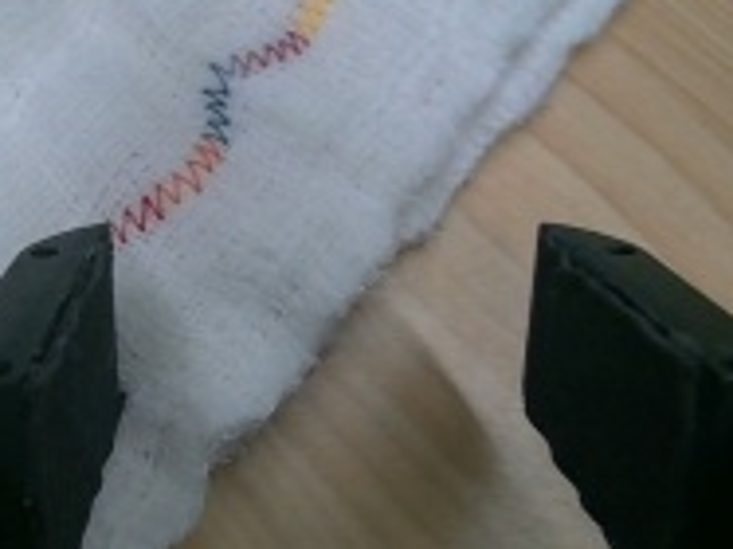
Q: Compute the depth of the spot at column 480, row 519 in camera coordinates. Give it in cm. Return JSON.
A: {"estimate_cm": 11.5}
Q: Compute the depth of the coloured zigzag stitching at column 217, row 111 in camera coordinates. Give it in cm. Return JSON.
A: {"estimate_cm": 10.7}
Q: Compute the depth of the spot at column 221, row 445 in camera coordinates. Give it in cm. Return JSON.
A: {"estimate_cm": 10.2}
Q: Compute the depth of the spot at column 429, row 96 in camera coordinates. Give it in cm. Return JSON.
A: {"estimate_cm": 13.2}
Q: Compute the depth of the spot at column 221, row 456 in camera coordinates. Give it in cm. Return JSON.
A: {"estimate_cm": 10.5}
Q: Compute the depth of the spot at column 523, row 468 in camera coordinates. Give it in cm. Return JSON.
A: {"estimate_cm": 11.9}
